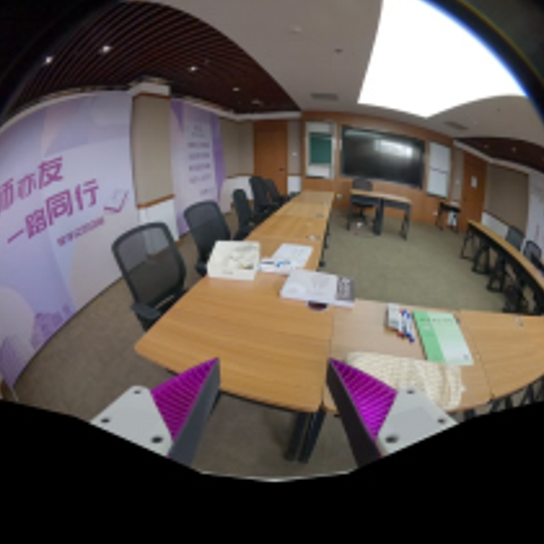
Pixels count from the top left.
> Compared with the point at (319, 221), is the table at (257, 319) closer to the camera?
Yes
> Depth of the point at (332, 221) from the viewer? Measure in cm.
Around 467 cm
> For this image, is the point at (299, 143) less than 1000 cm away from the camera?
Yes
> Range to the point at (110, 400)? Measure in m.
Around 1.03 m
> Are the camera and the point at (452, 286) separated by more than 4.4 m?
No
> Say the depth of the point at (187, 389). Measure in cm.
Around 10 cm
